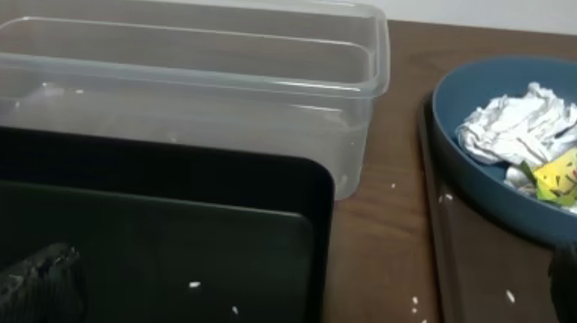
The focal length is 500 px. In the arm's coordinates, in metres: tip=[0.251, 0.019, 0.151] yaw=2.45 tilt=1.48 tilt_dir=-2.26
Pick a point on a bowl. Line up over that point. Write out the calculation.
Bowl: pixel (492, 78)
Where the gripper would land: below the picture
Offset right in the picture ≈ 0.155 m
Offset up in the picture ≈ 0.299 m
Picture right, in the arm's axes = (cos(yaw), sin(yaw)) = (cos(2.45), sin(2.45)) = (-0.770, 0.638)
Picture up, in the arm's axes = (-sin(yaw), cos(yaw)) = (-0.638, -0.770)
Move = offset right × picture right + offset up × picture up = 0.155 × (-0.770, 0.638) + 0.299 × (-0.638, -0.770) = (-0.310, -0.131) m
New position = tip + move = (0.251, 0.019) + (-0.310, -0.131) = (-0.059, -0.112) m
Distance to move = √((-0.310)² + (-0.131)²) = 0.337 m
Lined up to begin with (within 0.02 m)? 0.337 ≥ 0.02, so no
